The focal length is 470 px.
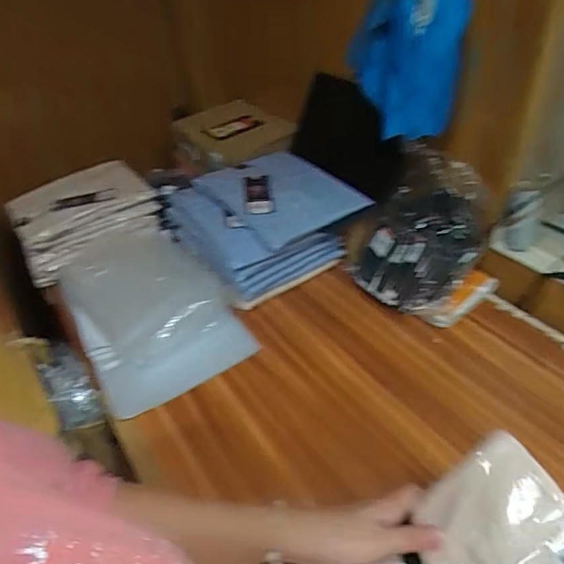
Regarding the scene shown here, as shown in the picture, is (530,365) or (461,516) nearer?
(461,516)

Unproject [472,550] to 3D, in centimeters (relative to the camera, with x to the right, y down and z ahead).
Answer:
(14.2, 20.1, 35.0)

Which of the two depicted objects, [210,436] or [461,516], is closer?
[461,516]

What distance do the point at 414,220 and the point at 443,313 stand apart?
16.0 centimetres

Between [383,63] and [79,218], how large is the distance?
61.6 cm

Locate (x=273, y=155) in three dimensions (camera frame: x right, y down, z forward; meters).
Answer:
(-0.017, -0.254, 0.940)

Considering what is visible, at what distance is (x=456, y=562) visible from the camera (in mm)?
351

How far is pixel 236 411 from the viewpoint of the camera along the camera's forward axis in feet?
2.17

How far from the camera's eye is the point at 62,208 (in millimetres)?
923

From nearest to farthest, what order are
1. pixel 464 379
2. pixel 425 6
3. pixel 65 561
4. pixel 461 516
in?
pixel 65 561
pixel 461 516
pixel 425 6
pixel 464 379

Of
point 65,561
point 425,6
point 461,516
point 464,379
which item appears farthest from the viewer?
point 464,379

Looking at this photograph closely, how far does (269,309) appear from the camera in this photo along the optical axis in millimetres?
809

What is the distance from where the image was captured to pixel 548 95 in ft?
2.25

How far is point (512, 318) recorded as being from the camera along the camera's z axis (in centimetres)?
75.0

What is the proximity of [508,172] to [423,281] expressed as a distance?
0.23 meters

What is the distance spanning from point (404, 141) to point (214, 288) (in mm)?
370

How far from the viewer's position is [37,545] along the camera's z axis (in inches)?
8.16

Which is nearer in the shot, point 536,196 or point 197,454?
point 197,454

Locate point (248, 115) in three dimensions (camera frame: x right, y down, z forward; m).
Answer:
(-0.081, -0.398, 1.121)

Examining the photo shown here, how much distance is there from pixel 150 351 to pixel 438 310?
0.47 metres

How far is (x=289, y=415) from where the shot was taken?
64.8 centimetres

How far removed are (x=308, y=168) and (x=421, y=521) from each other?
2.157 feet

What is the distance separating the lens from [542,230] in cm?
74.5
